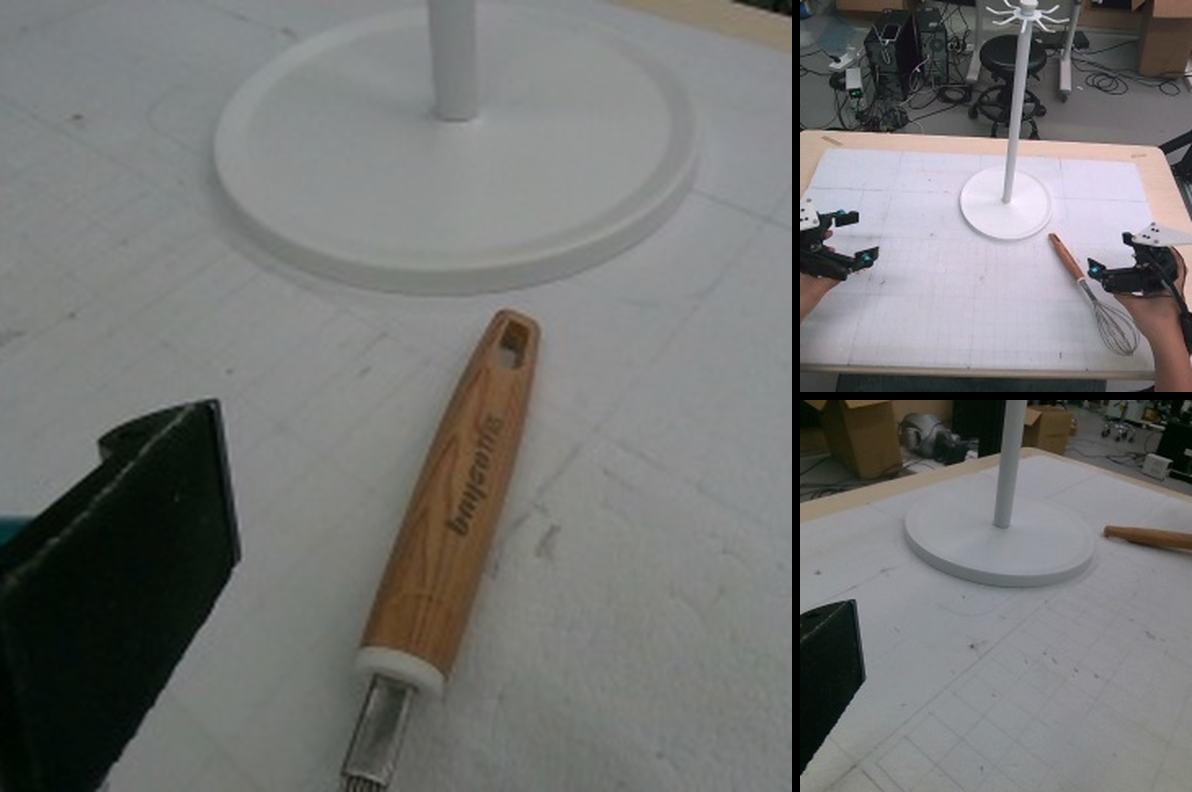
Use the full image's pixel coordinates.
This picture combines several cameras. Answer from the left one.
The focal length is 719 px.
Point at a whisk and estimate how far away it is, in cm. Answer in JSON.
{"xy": [457, 486], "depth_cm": 18.0}
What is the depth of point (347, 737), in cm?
16.2
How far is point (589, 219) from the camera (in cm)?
26.3
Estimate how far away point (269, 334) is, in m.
0.242
